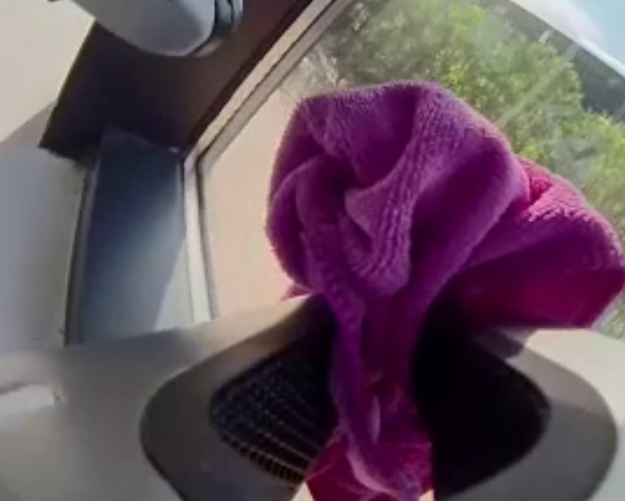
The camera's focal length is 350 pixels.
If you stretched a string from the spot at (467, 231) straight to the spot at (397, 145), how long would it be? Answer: 2.7 centimetres
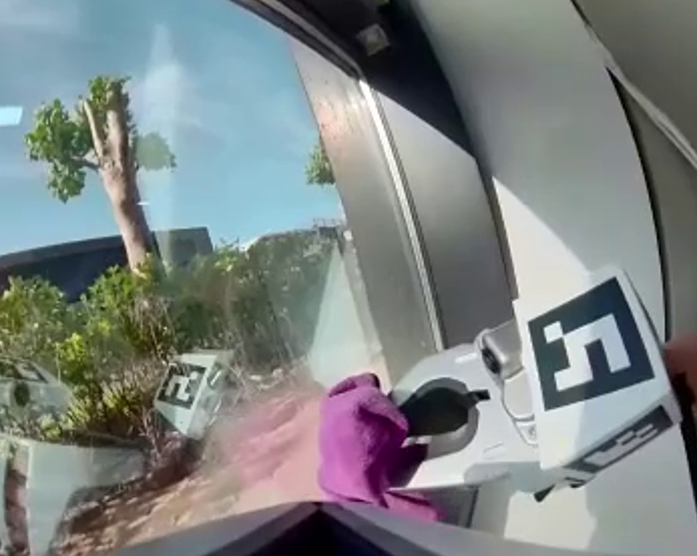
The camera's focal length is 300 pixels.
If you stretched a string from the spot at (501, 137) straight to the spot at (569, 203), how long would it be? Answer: 14.4 centimetres
